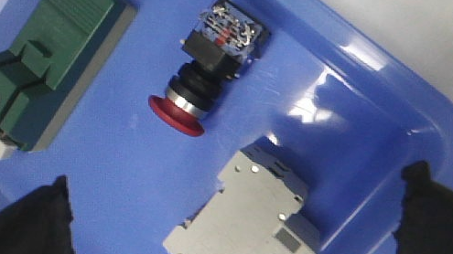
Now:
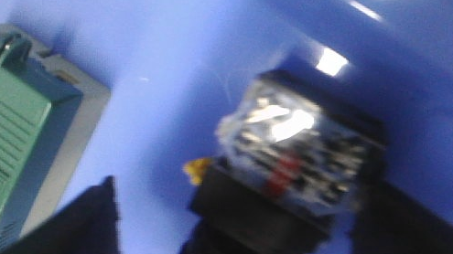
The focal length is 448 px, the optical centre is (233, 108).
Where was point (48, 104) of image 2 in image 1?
[112, 3]
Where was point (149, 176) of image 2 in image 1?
[150, 56]
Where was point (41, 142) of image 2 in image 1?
[105, 22]
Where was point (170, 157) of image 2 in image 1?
[162, 46]
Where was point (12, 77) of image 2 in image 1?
out of view
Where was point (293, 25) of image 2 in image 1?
out of view
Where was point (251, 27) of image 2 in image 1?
out of view
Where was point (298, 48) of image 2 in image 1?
out of view
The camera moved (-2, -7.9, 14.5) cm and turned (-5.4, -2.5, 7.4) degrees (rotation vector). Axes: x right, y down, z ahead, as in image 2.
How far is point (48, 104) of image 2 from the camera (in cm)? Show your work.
In image 1: (112, 3)
Lens distortion: small
With the camera's turn undone = (112, 3) rotated by (5.4, 2.5, -7.4) degrees = (115, -25)
Disparity in y = -25 - 104 = -129 px
Pixels from centre = -25 - 108 = -133 px
Depth = (focal length * move down - pixels from centre * move ahead) / disparity = (448 * (-7.9) - (-133) * 14.5) / (-129) = (-3539.2 - (-1928.5)) / (-129) = -1610.7 / (-129) = 12.5 cm
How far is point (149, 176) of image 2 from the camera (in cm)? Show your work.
In image 1: (150, 56)
Lens distortion: small
With the camera's turn undone = (150, 56) rotated by (5.4, 2.5, -7.4) degrees = (160, 23)
Disparity in y = 23 - 176 = -153 px
Pixels from centre = 23 - 108 = -85 px
Depth = (focal length * move down - pixels from centre * move ahead) / disparity = (448 * (-7.9) - (-85) * 14.5) / (-153) = (-3539.2 - (-1232.5)) / (-153) = -2306.7 / (-153) = 15.1 cm
